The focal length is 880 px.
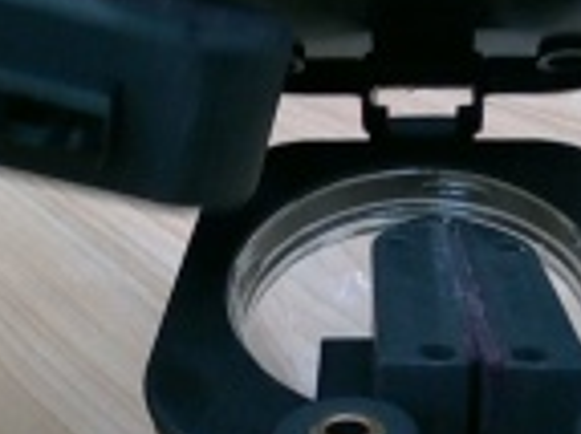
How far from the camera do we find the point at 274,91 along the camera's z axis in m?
0.108

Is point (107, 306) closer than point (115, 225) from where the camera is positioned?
Yes

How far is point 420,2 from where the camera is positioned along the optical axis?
117mm

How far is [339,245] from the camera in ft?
0.486

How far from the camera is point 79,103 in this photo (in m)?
0.101

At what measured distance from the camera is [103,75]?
0.102 metres

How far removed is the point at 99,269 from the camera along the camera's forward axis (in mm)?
270

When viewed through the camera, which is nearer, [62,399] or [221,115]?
[221,115]

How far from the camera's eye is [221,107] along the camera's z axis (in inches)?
4.10

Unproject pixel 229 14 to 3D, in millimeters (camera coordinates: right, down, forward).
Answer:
(-7, -24, 109)

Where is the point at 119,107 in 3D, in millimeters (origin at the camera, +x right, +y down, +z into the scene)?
(-19, -12, 104)

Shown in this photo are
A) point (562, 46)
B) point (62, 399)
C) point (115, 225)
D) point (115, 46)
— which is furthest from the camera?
point (115, 225)

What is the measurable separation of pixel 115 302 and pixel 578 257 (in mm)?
162

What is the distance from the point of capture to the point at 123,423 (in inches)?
8.70

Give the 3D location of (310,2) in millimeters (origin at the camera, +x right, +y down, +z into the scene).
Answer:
(3, -28, 116)

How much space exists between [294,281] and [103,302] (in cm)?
12.6

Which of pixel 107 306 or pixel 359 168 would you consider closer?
pixel 359 168

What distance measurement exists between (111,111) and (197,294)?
3.8 centimetres

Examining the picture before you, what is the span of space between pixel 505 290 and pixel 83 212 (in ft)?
0.728

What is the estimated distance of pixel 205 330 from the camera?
4.95 inches

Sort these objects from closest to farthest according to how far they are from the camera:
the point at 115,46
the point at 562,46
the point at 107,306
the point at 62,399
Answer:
the point at 115,46 → the point at 562,46 → the point at 62,399 → the point at 107,306

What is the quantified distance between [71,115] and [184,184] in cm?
1.5

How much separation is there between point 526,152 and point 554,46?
20 mm
